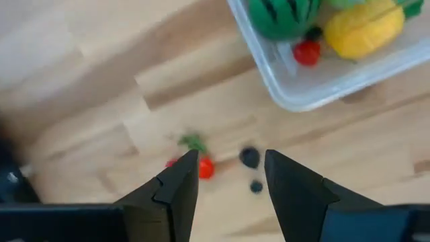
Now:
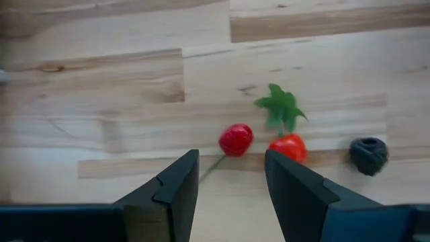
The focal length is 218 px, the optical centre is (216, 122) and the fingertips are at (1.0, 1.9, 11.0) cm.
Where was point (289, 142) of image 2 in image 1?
[201, 164]
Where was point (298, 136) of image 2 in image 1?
[207, 157]
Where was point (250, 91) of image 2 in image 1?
[172, 136]
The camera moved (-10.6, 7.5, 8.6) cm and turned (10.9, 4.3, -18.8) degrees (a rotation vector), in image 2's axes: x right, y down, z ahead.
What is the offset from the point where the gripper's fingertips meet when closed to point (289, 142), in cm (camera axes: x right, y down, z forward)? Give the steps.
Same point in image 1: (201, 164)
Lens distortion: small
Without the rotation = (201, 164) rotated by (-10.9, -4.3, 18.8) degrees = (163, 199)
Parallax in x = 163 - 289 = -126 px
Pixels from centre = 163 - 216 = -53 px
Depth = (focal length · move right - pixels from centre · move ahead) / parallax = (218 · (-10.6) - (-53) · 8.6) / (-126) = (-2310.8 - (-455.8)) / (-126) = -1855 / (-126) = 14.7 cm
Right of the camera = (x - centre x) · depth / focal length = (289 - 216) · 14.7 / 218 = 4.9 cm
Down from the camera = (y - centre y) · depth / focal length = (142 - 122) · 14.7 / 218 = 1.3 cm
From the fingertips = (right, down, depth) - fingertips = (4.9, 1.3, 14.7) - (1.0, 1.9, 11.0) = (3.9, -0.6, 3.7) cm
Would the fingertips close on that exact spot? no
